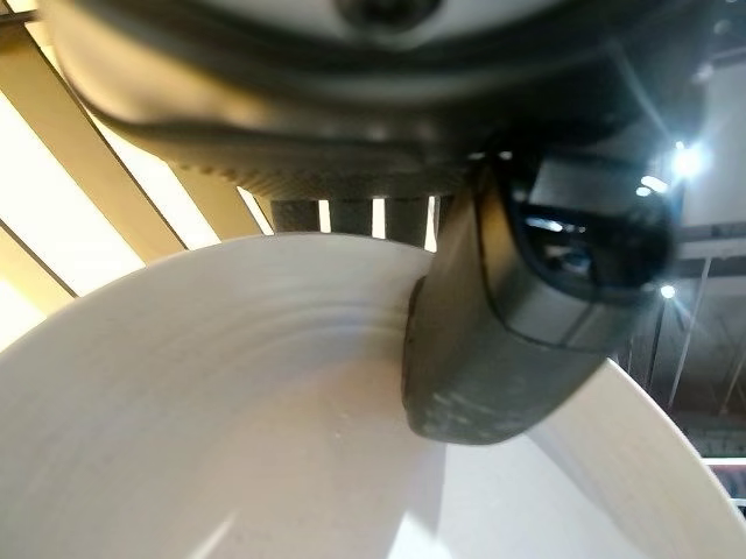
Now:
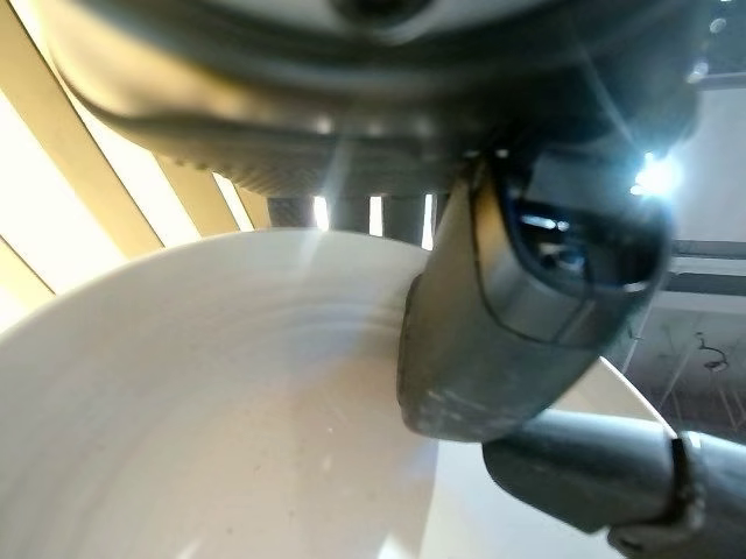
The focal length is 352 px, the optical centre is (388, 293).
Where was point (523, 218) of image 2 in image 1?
on the gripper
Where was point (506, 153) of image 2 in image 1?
on the gripper
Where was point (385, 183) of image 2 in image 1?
on the gripper
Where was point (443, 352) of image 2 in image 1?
on the gripper
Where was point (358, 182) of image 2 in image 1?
on the gripper
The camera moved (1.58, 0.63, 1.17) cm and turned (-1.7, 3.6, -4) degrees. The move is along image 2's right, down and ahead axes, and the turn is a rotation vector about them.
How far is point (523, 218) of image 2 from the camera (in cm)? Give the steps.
Match in image 1: it moves with the camera, so can't triangulate
Depth ≈ 4.9 cm
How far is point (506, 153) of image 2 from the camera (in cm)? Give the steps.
Match in image 1: it moves with the camera, so can't triangulate
Depth ≈ 5.2 cm
